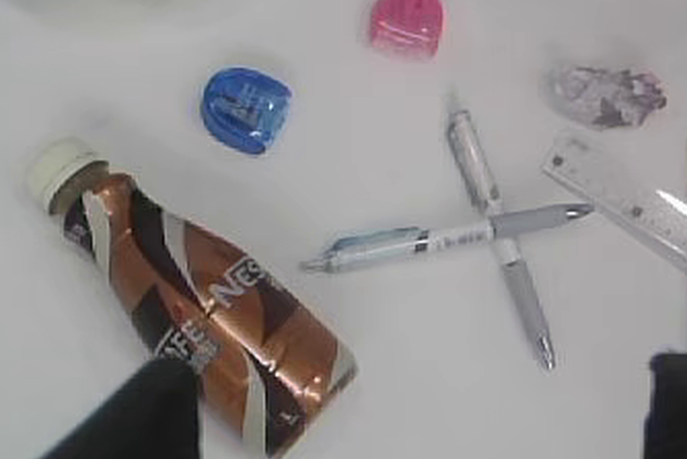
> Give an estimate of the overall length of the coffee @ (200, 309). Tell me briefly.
Tip to tip, the coffee @ (200, 309) measures about 0.164 meters.
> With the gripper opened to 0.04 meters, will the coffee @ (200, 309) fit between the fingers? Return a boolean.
false
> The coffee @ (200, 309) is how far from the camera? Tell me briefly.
Measured from the camera, the coffee @ (200, 309) is 0.414 meters away.
